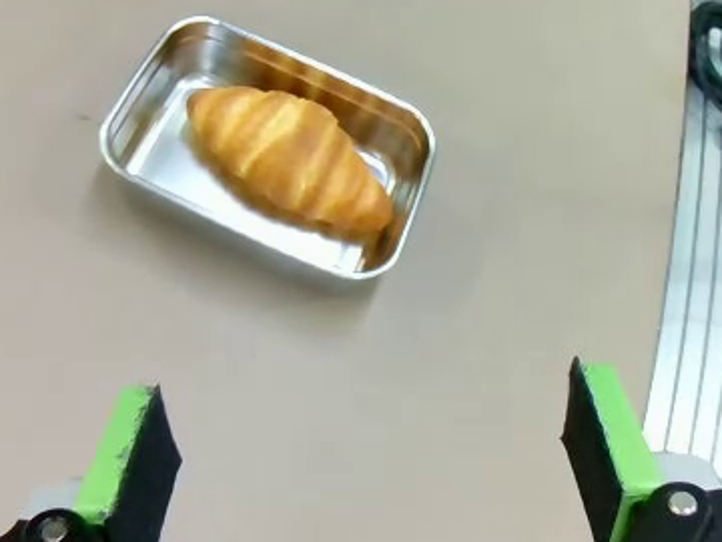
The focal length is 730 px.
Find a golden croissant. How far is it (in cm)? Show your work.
Location: (275, 143)
Edge pixels: (192, 122), (384, 190)
Size in the image = √((384 - 192)² + (190 - 122)²) = 204 px
Actual size ≈ 13.0 cm
Depth = focal length × actual size / size in the image = 730 × 13.0 / 204 = 46.5 cm
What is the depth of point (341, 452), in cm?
40.1
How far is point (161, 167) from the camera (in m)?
0.454
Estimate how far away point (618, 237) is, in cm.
52.4
